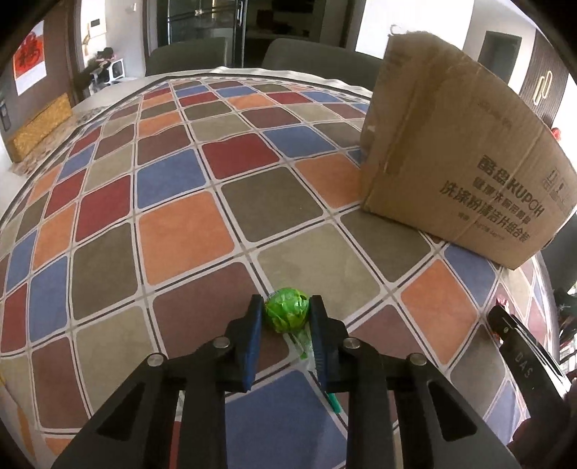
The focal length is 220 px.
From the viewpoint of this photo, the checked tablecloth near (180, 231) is 15.3 cm away.
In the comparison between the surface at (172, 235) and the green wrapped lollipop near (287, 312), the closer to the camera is the green wrapped lollipop near (287, 312).
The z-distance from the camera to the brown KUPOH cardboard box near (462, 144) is 9.9 cm.
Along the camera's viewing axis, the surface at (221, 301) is 12.8 cm out.
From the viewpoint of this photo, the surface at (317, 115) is 29.6 cm away.
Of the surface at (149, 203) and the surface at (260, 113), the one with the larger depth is the surface at (260, 113).
